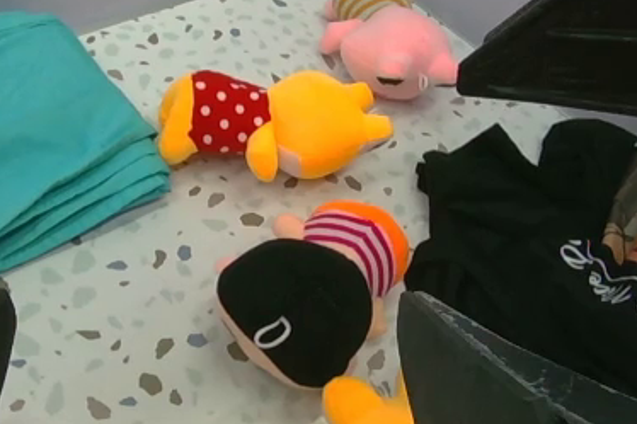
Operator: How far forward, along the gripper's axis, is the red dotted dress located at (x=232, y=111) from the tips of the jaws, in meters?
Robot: 0.361 m
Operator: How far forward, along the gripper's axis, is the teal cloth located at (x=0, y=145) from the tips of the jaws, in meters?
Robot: 0.313 m
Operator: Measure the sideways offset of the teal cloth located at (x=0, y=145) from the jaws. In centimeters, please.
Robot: Left: 18.5 cm
